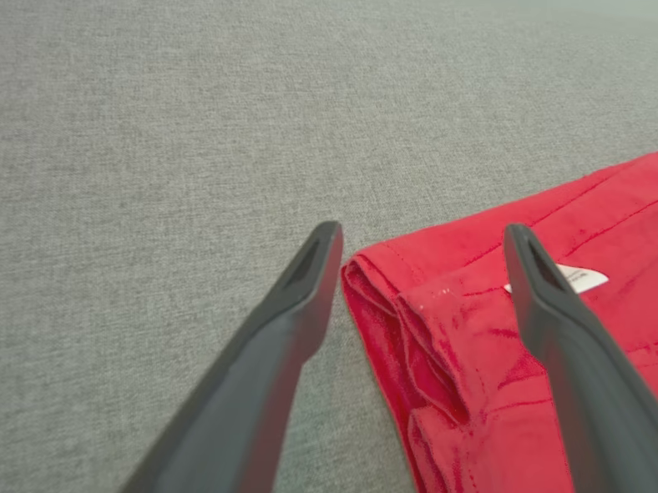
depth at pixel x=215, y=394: 3 inches
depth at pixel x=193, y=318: 6 inches
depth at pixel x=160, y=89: 8 inches
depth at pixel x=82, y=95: 8 inches
